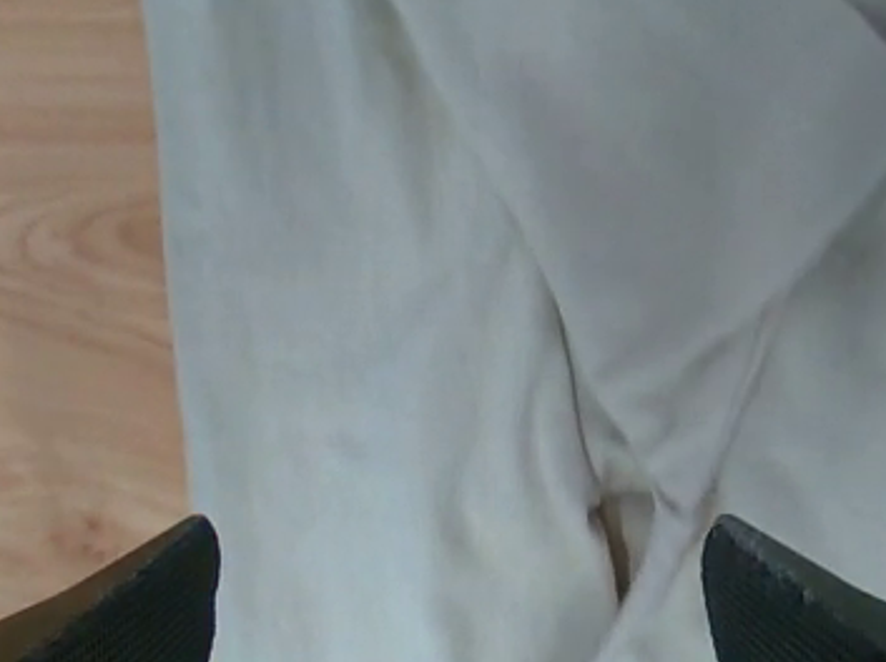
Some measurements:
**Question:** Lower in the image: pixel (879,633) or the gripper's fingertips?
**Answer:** Pixel (879,633) is lower in the image.

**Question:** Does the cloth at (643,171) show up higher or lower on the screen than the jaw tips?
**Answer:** The cloth at (643,171) is higher in the picture.

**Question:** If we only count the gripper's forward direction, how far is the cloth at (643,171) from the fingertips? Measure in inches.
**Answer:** 4 in more.

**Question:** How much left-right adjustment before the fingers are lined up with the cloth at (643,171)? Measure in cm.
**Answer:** It's 4 cm to the right.

